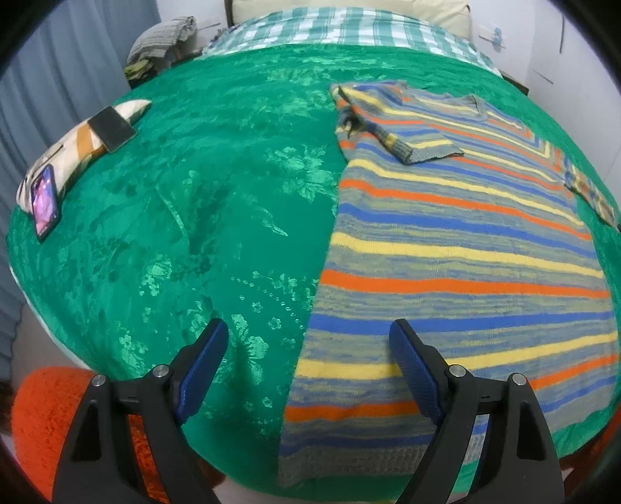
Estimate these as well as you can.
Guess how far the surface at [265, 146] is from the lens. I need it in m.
Depth: 0.244 m.
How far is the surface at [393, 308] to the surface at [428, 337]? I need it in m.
Around 0.030 m.
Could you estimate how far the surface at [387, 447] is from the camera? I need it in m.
The surface at [387, 447] sits about 0.094 m away.
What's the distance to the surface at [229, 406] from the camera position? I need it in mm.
I'd say 116 mm.
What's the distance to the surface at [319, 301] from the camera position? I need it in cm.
14.2 cm or so.
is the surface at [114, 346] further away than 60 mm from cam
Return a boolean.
true
